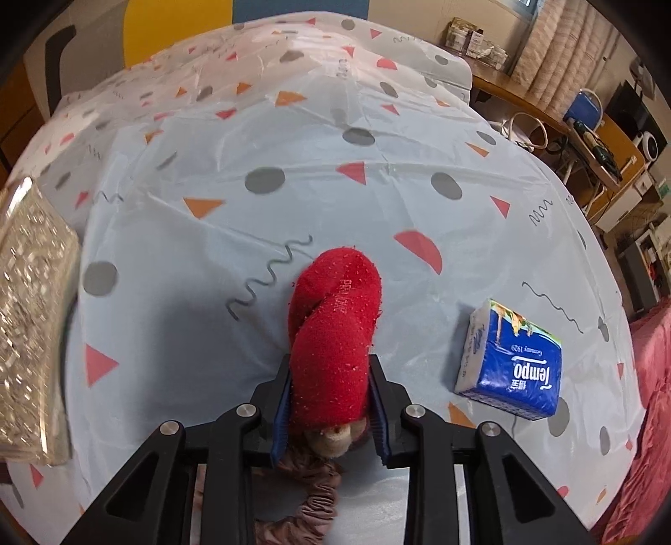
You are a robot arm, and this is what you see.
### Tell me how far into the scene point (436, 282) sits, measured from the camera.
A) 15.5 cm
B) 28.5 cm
A) 15.5 cm

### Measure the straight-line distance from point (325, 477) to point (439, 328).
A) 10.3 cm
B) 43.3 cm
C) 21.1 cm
A) 10.3 cm

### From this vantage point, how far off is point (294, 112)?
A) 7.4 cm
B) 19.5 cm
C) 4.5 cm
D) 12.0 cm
B) 19.5 cm

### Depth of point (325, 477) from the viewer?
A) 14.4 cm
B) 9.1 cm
B) 9.1 cm

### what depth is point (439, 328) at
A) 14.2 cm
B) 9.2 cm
A) 14.2 cm

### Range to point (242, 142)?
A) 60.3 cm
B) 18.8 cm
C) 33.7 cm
B) 18.8 cm

